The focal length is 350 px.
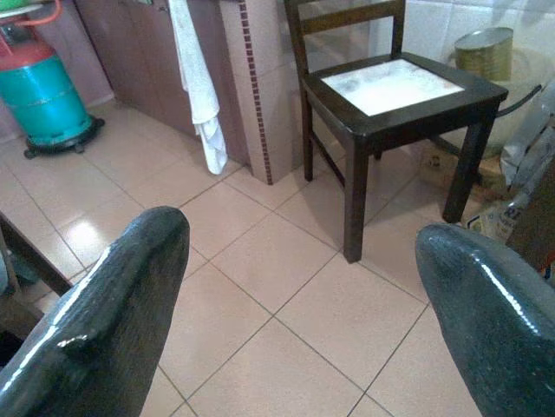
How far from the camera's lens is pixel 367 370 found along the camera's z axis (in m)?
0.787

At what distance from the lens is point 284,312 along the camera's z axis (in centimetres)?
90.7

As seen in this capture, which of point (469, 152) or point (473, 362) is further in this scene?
point (469, 152)

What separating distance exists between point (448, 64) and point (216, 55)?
68.7 cm

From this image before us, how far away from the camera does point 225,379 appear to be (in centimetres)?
81.0

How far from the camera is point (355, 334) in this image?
84.8 centimetres

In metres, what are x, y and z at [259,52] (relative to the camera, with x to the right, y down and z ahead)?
(-0.060, -0.421, 0.978)

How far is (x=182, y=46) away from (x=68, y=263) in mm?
753

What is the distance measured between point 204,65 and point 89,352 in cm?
114.8

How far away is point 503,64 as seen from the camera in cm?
94.8

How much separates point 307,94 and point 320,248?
1.451 feet

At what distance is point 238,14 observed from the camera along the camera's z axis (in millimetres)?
896

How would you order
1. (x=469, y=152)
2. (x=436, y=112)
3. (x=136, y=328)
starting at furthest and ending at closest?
(x=469, y=152) > (x=436, y=112) > (x=136, y=328)

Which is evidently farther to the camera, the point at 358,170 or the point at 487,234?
the point at 487,234

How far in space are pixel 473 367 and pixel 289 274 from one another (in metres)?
0.926

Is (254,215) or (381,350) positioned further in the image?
(254,215)

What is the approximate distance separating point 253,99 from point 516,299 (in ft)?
3.449

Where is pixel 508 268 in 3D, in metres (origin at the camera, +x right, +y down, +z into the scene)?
(0.045, 0.013, 0.069)

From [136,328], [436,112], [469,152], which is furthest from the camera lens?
[469,152]

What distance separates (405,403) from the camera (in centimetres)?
73.3

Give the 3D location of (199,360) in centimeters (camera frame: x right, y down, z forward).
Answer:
(-19.8, 37.3, 84.4)

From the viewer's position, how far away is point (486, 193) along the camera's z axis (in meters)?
1.078

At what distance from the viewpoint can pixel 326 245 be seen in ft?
3.440
